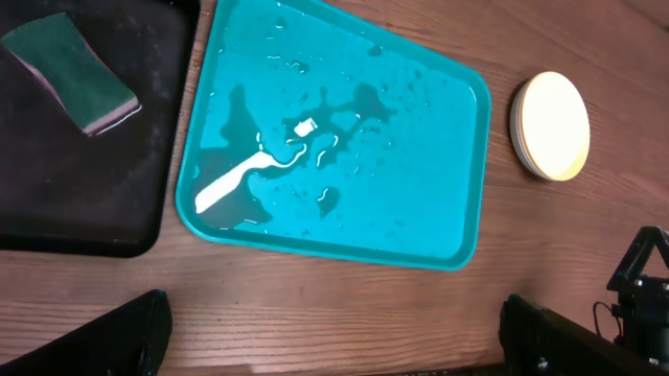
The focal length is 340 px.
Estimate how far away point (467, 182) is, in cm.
51.6
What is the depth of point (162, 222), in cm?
34.6
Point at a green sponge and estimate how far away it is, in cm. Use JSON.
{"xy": [72, 73], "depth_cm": 29.1}
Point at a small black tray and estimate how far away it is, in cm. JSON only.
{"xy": [73, 197], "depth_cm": 31.1}
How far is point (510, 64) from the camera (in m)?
0.57
